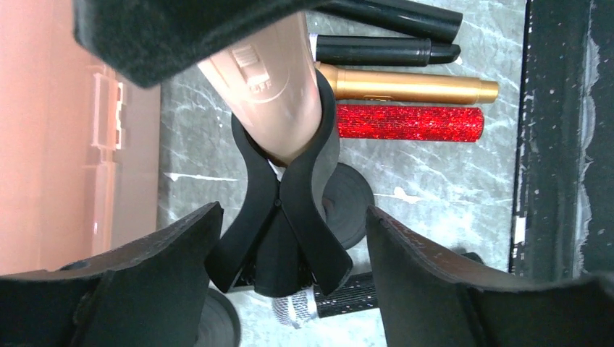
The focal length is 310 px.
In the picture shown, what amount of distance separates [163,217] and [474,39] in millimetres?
451

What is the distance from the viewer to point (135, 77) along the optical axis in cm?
4.8

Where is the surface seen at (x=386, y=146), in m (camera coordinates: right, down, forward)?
(0.097, -0.035, 0.380)

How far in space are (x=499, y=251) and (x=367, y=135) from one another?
20.3cm

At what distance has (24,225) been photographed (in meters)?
0.236

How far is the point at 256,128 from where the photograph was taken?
0.109 metres

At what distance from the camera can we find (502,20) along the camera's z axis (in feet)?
1.226

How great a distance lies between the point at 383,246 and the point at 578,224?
0.359 m

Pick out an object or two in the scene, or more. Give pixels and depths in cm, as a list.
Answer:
- black clip [279, 210]: 11.5 cm
- peach microphone [271, 95]: 9.5 cm

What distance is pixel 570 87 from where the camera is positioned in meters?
0.358

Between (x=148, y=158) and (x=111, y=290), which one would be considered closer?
(x=111, y=290)

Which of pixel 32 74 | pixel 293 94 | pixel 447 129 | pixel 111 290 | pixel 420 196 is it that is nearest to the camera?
pixel 111 290

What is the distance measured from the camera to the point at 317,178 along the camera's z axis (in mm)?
125

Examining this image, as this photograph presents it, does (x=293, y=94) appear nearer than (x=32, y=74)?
Yes

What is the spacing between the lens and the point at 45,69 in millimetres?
254

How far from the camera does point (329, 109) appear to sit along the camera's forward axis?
0.127 metres

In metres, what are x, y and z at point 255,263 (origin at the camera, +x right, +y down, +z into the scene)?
(-0.018, 0.032, 0.113)

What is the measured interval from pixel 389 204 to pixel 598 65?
28.4cm
